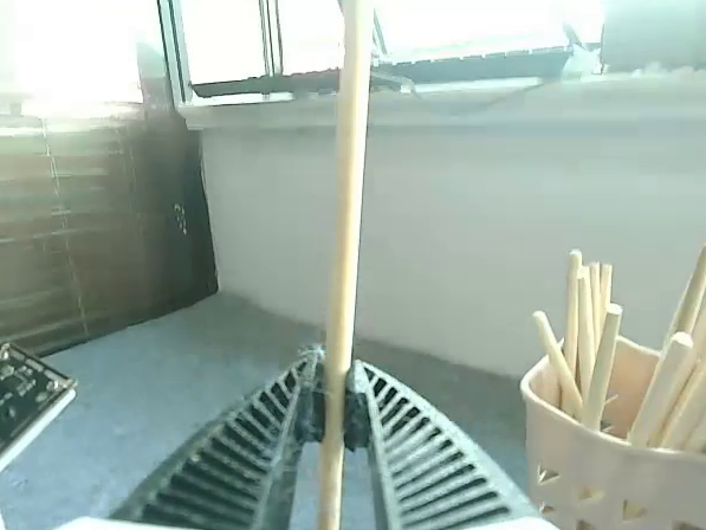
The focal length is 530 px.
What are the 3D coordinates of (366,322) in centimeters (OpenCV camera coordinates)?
(1.6, 7.0, 64.5)

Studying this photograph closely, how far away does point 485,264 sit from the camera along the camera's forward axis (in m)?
0.522

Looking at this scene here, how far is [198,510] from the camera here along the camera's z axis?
0.264 feet

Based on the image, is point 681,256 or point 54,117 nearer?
point 681,256

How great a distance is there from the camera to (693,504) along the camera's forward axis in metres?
0.164

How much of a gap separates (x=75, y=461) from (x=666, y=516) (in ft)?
1.432

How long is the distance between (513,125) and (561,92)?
6.5 cm

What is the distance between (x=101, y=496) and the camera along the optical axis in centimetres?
40.1

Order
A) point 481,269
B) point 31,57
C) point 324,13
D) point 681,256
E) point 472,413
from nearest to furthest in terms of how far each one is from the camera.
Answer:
point 681,256, point 472,413, point 481,269, point 31,57, point 324,13

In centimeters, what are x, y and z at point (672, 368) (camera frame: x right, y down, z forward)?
(9.6, 3.1, 15.7)

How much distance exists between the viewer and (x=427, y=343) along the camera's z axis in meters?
0.593

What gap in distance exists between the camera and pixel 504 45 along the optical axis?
2.527ft

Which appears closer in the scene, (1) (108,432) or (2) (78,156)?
(1) (108,432)

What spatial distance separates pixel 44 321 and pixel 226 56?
0.425 meters

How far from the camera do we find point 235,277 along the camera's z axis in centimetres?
78.4

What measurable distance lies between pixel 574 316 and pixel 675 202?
25.2cm

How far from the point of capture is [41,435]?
48.4cm

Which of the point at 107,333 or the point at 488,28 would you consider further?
the point at 488,28

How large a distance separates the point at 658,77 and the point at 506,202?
161 millimetres

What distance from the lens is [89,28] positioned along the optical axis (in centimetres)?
64.9

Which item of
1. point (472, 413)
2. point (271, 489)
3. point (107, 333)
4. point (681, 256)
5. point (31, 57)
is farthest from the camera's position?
point (107, 333)

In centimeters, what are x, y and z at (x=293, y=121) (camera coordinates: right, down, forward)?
(-6.4, -15.5, 58.0)

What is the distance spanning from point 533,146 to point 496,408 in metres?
0.238
